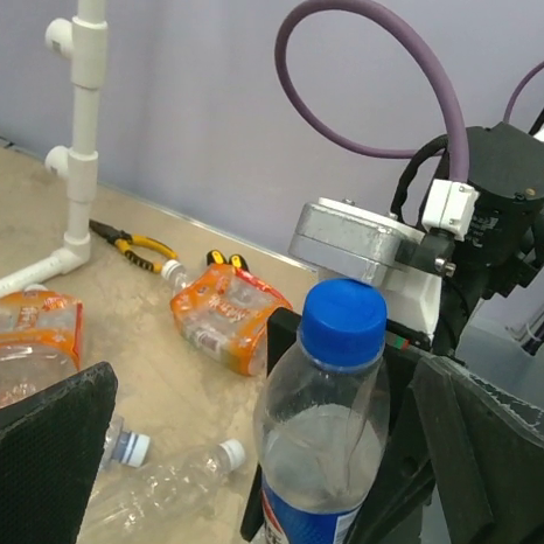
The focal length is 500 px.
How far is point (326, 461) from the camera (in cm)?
19.3
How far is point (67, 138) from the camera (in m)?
0.880
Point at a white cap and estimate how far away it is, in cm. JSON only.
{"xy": [232, 446], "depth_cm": 53.3}
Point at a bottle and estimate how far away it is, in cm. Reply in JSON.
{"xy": [322, 408], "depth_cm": 18.7}
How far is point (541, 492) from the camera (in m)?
0.078
